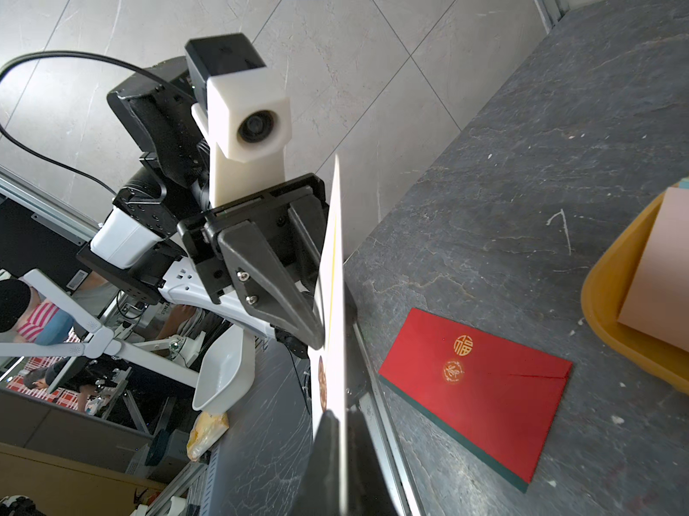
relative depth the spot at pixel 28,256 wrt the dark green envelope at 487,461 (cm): 39.4
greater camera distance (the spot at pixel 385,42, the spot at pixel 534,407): spot at pixel 385,42
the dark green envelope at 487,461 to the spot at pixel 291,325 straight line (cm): 26.1
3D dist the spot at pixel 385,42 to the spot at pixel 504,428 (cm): 68.8
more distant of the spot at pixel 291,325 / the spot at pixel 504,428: spot at pixel 504,428
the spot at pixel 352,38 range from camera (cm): 61.2
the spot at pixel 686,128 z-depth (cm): 30.9
